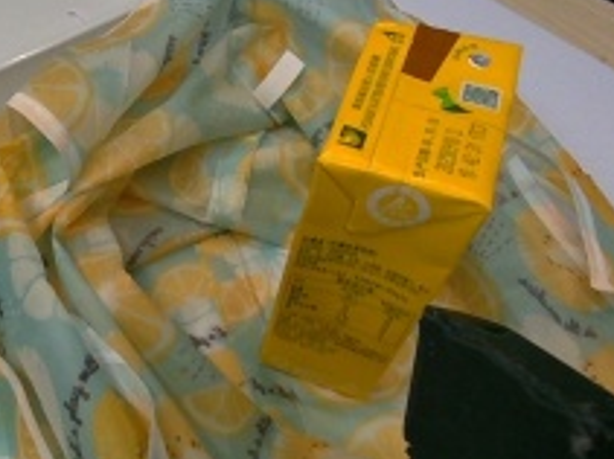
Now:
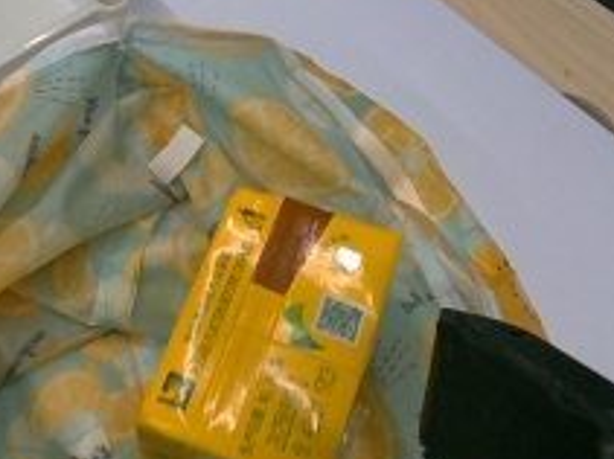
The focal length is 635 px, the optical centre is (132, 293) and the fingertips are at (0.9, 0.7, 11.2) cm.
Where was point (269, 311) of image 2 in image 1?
[419, 91]
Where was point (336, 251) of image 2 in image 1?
[468, 54]
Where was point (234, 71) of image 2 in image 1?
[333, 3]
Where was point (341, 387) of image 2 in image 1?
[492, 136]
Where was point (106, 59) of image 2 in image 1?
out of view
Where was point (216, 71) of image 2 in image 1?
out of view
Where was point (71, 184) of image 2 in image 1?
[196, 87]
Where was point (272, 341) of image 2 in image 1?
[426, 108]
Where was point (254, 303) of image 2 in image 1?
[407, 86]
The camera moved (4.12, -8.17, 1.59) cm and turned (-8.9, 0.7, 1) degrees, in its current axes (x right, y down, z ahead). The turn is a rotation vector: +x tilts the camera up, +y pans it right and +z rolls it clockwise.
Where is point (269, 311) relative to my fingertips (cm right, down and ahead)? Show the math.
Match in image 1: (419, 91)
Lens distortion: small
Without the rotation = (419, 91) rotated by (8.9, -0.7, -1) degrees = (423, -28)
Disparity in y = -28 - 311 = -339 px
Pixels from centre = -28 - 293 = -321 px
Depth = (focal length * move down - pixels from centre * move ahead) / disparity = (635 * (-8.17) - (-321) * 1.59) / (-339) = (-5187.95 - (-510.39)) / (-339) = -4677.56 / (-339) = 13.8 cm
Right of the camera = (x - centre x) * depth / focal length = (269 - 132) * 13.8 / 635 = 3.0 cm
Down from the camera = (y - centre y) * depth / focal length = (311 - 293) * 13.8 / 635 = 0.4 cm
Offset = (right, down, depth) - fingertips = (3.0, 0.4, 13.8) - (0.9, 0.7, 11.2) = (2.1, -0.3, 2.6) cm
Is that point where the fingertips would close? no
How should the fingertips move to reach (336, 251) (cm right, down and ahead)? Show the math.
Match in image 1: (468, 54)
Lens distortion: small
Without the rotation = (468, 54) rotated by (8.9, -0.7, -1) degrees = (478, -71)
Disparity in y = -71 - 251 = -322 px
Pixels from centre = -71 - 293 = -364 px
Depth = (focal length * move down - pixels from centre * move ahead) / disparity = (635 * (-8.17) - (-364) * 1.59) / (-322) = (-5187.95 - (-578.76)) / (-322) = -4609.19 / (-322) = 14.3 cm
Right of the camera = (x - centre x) * depth / focal length = (336 - 132) * 14.3 / 635 = 4.6 cm
Down from the camera = (y - centre y) * depth / focal length = (251 - 293) * 14.3 / 635 = -0.9 cm
Offset = (right, down, depth) - fingertips = (4.6, -0.9, 14.3) - (0.9, 0.7, 11.2) = (3.7, -1.6, 3.1) cm
Is that point where the fingertips would close? no
